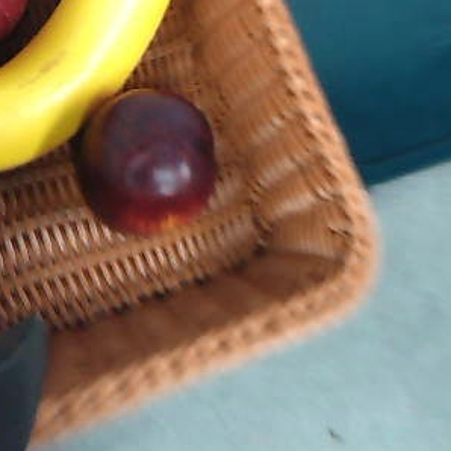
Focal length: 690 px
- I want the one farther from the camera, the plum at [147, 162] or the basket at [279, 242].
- the basket
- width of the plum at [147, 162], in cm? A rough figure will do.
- approximately 6 cm
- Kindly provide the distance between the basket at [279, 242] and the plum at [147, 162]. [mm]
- approximately 84 mm
